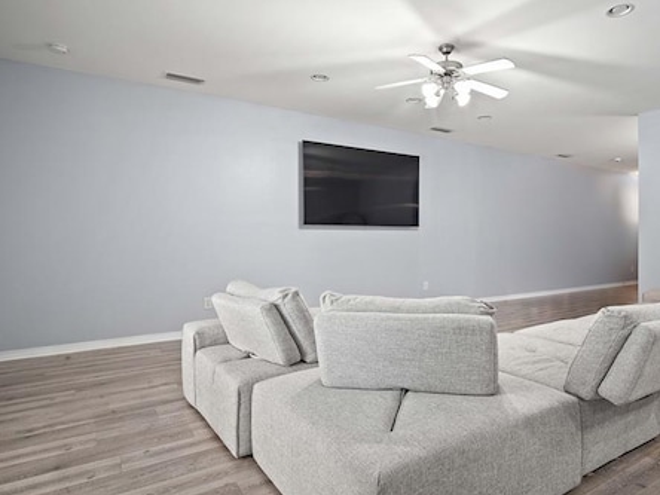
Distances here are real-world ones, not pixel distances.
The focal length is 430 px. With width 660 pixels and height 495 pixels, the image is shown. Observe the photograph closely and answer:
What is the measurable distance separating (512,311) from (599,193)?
4546 mm

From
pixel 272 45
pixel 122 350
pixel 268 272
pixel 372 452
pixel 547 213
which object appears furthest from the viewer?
pixel 547 213

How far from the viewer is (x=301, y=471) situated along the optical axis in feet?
5.11

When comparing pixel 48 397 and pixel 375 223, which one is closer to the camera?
pixel 48 397

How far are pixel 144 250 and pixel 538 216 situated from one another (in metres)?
6.64

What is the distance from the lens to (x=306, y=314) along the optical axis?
229cm

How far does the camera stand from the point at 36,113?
14.1ft

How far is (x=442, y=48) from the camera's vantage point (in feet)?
11.3

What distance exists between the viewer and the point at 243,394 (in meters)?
2.11

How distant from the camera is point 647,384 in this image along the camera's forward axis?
1686mm

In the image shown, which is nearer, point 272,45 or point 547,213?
point 272,45

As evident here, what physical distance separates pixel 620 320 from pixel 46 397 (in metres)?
3.53

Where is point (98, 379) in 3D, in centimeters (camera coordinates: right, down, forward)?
(-174, 102, 350)

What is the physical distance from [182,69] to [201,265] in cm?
201

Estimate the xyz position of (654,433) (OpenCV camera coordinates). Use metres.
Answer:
(1.72, 0.99, 2.06)

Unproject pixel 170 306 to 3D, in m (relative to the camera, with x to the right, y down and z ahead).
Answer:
(-1.67, 0.64, 4.81)

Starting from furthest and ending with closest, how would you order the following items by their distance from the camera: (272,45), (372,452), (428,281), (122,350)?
(428,281) > (122,350) > (272,45) > (372,452)

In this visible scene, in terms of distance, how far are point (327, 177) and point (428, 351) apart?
13.8ft

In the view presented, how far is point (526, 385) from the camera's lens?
5.88 ft

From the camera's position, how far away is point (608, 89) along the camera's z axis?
4.20m

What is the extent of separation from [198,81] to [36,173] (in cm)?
170

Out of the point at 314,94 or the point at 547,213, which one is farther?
the point at 547,213

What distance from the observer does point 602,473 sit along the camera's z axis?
1808 mm
